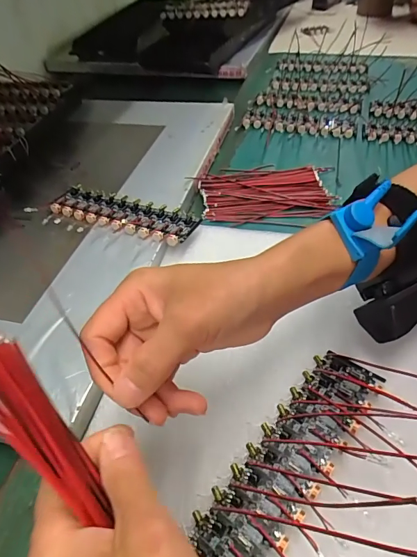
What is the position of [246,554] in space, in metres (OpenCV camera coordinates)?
(0.019, 0.139, 0.200)

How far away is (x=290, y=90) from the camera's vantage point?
656 mm

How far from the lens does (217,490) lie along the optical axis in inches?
8.67

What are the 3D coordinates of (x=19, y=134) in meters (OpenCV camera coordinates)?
(-0.232, -0.177, 0.487)

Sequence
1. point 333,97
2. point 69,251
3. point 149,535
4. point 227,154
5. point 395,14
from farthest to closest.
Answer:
1. point 395,14
2. point 333,97
3. point 227,154
4. point 69,251
5. point 149,535

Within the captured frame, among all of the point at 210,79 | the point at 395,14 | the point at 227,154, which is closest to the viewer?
the point at 227,154

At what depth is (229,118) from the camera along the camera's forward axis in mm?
581

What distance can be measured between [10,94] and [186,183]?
341mm

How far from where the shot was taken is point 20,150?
20.07 inches

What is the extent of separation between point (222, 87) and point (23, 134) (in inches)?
16.47

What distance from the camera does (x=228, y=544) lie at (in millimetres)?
204

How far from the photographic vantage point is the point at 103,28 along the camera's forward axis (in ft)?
2.537

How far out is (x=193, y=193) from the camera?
0.449 metres

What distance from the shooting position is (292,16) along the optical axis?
3.107 ft

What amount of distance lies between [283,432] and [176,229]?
0.206m

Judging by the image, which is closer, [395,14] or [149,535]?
[149,535]

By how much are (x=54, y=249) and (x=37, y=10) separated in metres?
0.683

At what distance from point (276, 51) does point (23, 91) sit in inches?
21.01

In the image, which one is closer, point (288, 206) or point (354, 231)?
point (354, 231)

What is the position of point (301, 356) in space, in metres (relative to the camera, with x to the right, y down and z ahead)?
(0.069, 0.058, 0.292)

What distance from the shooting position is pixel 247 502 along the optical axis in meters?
0.216

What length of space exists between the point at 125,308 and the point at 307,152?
0.413 metres

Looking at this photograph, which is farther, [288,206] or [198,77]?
[198,77]
